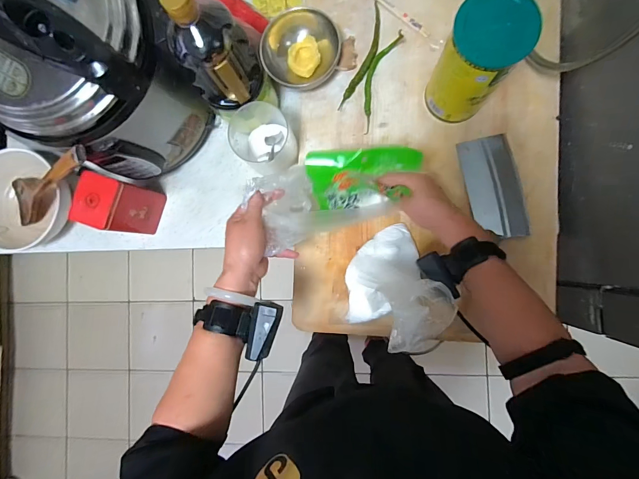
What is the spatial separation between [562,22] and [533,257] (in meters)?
0.396

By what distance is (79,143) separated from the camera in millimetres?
460

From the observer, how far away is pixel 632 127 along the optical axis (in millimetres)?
445

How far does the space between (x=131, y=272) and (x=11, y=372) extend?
2.336 ft

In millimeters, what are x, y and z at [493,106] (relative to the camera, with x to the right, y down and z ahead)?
(300, -229, 572)

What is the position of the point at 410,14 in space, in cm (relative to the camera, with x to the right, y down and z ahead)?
(16.5, -40.8, 60.0)

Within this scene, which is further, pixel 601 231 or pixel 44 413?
pixel 44 413

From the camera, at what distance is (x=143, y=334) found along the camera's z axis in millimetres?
1545

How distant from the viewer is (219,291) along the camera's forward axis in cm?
41.3

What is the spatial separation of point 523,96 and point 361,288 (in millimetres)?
427

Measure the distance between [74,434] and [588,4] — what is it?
2.227m

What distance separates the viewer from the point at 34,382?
155.0 centimetres

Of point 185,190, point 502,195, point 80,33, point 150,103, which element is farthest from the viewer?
point 185,190

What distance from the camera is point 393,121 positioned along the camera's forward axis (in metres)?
0.598

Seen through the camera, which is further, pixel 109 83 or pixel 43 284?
pixel 43 284

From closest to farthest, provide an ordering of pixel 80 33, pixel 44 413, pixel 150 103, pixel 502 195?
pixel 80 33 < pixel 150 103 < pixel 502 195 < pixel 44 413

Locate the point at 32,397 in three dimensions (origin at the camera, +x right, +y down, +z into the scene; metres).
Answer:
(-1.334, 0.733, 1.538)

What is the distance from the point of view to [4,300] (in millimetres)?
1543

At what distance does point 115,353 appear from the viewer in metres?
1.523

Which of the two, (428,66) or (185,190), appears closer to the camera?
(428,66)

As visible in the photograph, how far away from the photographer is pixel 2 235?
0.652 meters

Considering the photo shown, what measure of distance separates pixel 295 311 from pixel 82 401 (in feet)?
5.089

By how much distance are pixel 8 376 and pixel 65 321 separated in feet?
1.091
